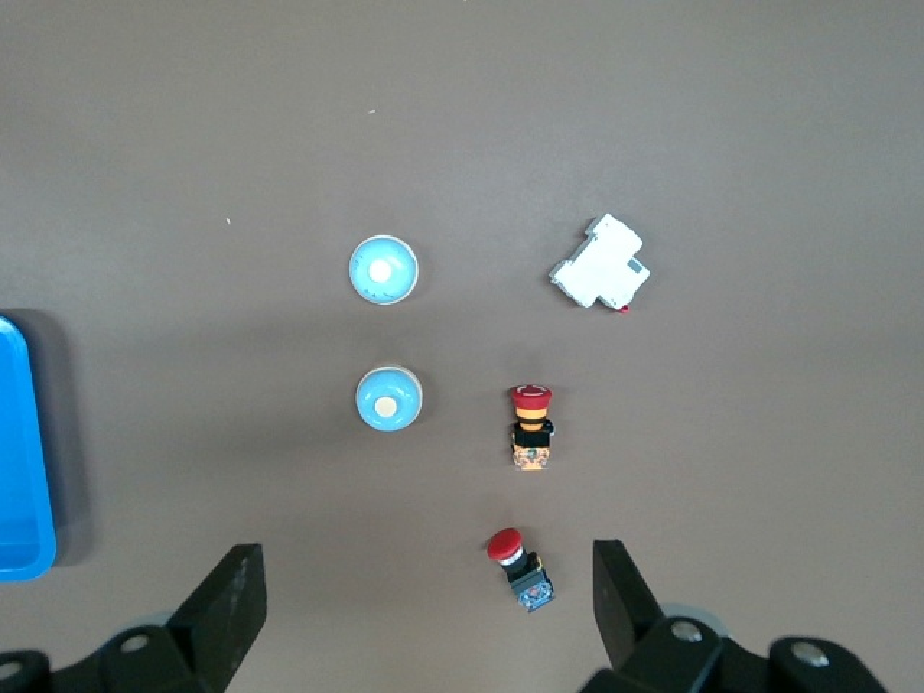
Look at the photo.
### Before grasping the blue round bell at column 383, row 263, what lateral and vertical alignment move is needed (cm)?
left: 5.8, up: 9.6

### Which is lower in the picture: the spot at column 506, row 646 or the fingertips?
The spot at column 506, row 646.

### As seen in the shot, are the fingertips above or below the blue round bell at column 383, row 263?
Below.

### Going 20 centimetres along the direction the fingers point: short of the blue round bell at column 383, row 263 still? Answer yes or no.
Yes.

